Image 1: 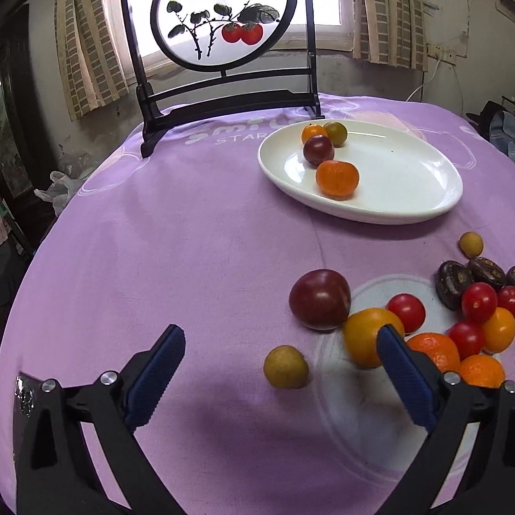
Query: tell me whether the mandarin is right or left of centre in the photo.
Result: right
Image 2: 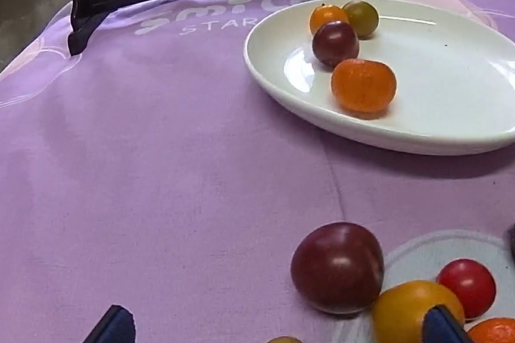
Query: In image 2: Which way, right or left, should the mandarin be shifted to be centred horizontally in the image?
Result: left
